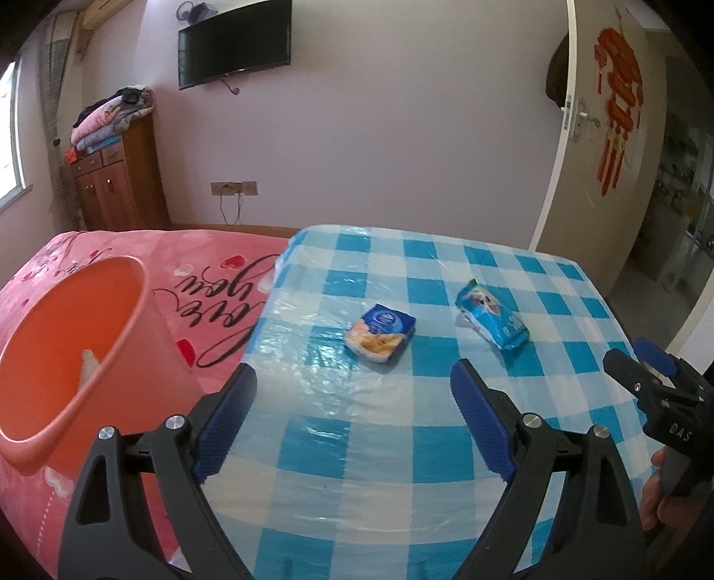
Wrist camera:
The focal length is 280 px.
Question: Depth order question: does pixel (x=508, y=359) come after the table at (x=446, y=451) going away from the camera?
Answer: Yes.

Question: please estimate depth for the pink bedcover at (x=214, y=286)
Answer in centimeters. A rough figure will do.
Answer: 52 cm.

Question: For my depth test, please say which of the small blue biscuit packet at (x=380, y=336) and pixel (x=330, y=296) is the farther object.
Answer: Pixel (x=330, y=296).

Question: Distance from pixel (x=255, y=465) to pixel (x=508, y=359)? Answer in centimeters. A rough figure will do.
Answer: 29 cm.

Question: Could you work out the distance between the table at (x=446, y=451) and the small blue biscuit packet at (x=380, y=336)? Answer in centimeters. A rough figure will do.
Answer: 14 cm.

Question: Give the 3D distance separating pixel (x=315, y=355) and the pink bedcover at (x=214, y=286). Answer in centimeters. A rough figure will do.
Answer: 35 cm.

